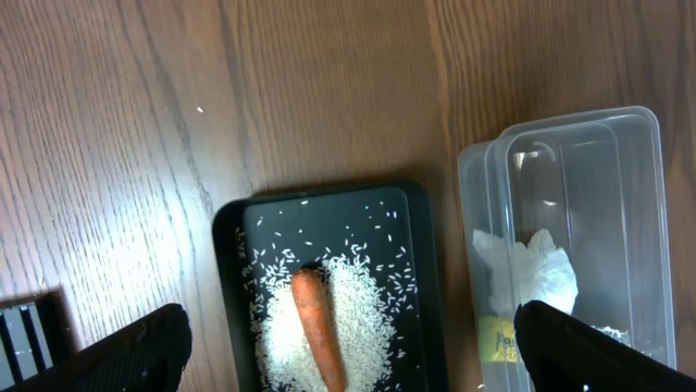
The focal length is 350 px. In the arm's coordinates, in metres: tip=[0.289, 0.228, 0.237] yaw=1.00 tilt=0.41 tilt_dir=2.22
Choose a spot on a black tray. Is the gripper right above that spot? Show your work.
Black tray: pixel (339, 216)
Going straight down, the gripper lands at: (312, 212)
Offset right in the picture: about 0.026 m
Offset up in the picture: about -0.003 m
Picture right, in the arm's axes = (cos(yaw), sin(yaw)) = (cos(1.00), sin(1.00)) = (0.540, 0.841)
Picture up, in the arm's axes = (-sin(yaw), cos(yaw)) = (-0.841, 0.540)
Move = offset right * picture right + offset up * picture up = 0.026 * (0.540, 0.841) + (-0.003) * (-0.841, 0.540) = (0.017, 0.020) m
New position = tip + move = (0.289, 0.228) + (0.017, 0.020) = (0.306, 0.248) m
Length of the move = sqrt(0.017^2 + 0.020^2) = 0.026 m
Lined up (within 0.02 m)? 0.026 >= 0.02, so no
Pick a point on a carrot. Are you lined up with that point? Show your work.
Carrot: pixel (308, 292)
Going straight down, the gripper lands at: (312, 212)
Offset right in the picture: about -0.005 m
Offset up in the picture: about -0.068 m
Picture right, in the arm's axes = (cos(yaw), sin(yaw)) = (cos(1.00), sin(1.00)) = (0.540, 0.841)
Picture up, in the arm's axes = (-sin(yaw), cos(yaw)) = (-0.841, 0.540)
Move = offset right * picture right + offset up * picture up = -0.005 * (0.540, 0.841) + (-0.068) * (-0.841, 0.540) = (0.054, -0.041) m
New position = tip + move = (0.289, 0.228) + (0.054, -0.041) = (0.343, 0.187) m
Length of the move = sqrt(0.054^2 + (-0.041)^2) = 0.068 m
Lined up (within 0.02 m)? 0.068 >= 0.02, so no
